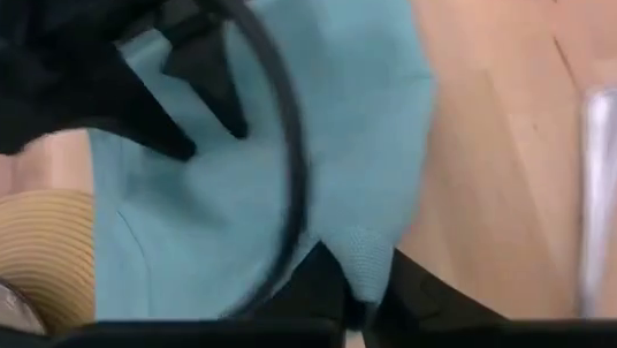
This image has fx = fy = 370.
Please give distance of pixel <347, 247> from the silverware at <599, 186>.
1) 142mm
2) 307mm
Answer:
1) 142mm
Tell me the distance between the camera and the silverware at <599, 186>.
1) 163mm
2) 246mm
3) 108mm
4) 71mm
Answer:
1) 163mm
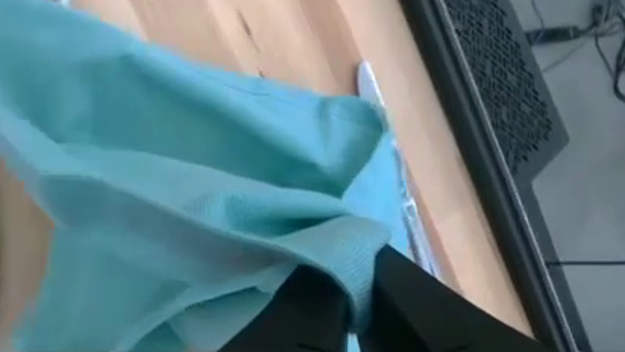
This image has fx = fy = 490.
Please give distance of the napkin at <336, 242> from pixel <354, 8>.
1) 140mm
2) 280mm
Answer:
2) 280mm
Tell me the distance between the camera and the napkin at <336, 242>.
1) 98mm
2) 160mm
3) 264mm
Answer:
1) 98mm
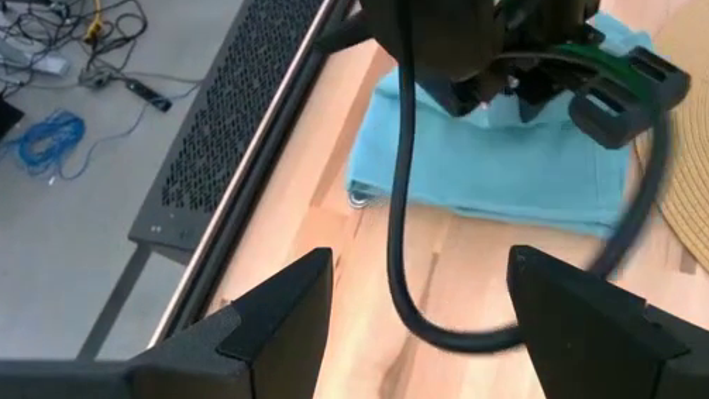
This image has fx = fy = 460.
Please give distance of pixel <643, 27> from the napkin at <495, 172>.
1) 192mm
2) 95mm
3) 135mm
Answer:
1) 192mm
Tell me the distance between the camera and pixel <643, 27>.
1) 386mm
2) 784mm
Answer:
1) 386mm
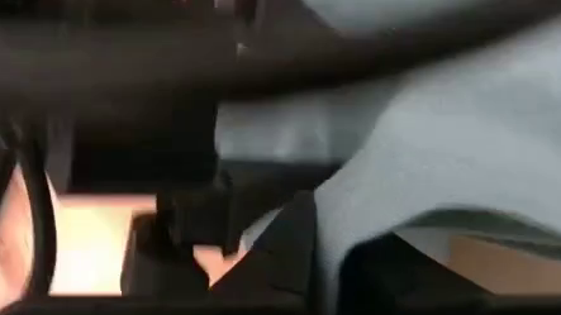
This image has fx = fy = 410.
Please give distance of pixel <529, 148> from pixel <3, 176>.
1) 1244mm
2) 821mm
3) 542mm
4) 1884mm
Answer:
3) 542mm
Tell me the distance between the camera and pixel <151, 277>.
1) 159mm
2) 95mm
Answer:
1) 159mm
